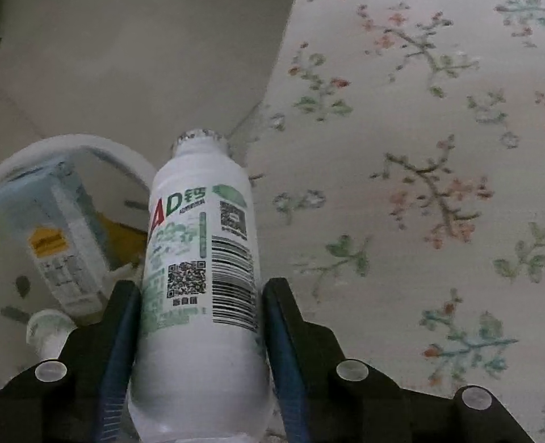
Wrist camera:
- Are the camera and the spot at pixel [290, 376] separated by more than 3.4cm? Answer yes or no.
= yes
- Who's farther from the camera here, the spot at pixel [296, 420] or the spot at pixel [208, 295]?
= spot at pixel [208, 295]
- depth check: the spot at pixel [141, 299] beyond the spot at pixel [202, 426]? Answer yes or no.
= yes
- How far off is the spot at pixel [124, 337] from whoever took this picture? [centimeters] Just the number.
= 9.0
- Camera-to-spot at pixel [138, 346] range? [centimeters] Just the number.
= 9.8
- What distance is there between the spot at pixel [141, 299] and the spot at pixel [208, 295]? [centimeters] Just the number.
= 2.3
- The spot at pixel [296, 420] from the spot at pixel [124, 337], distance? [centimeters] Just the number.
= 4.9
